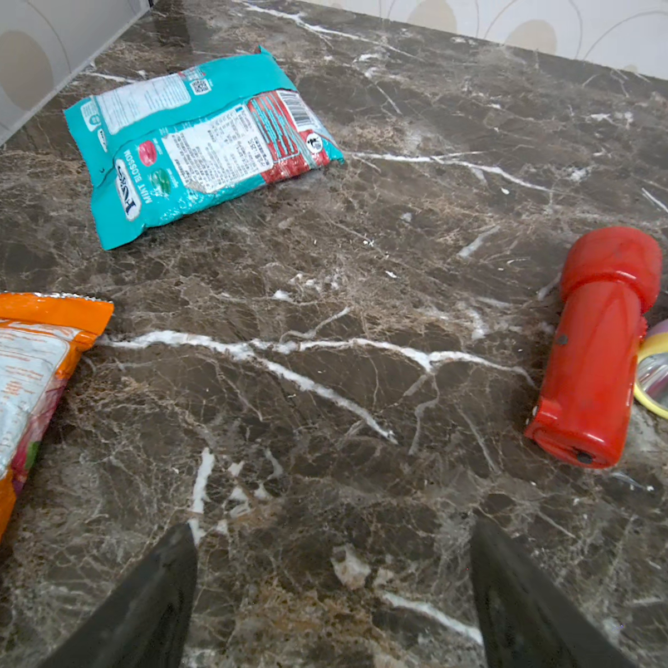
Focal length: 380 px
Based on the wrist camera, what up or down move of the end effector aligns it with the outer red flashlight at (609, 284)?

up by 2.1 centimeters

Estimate the left/right move needed to align the gripper with the outer red flashlight.

right by 14.5 centimeters

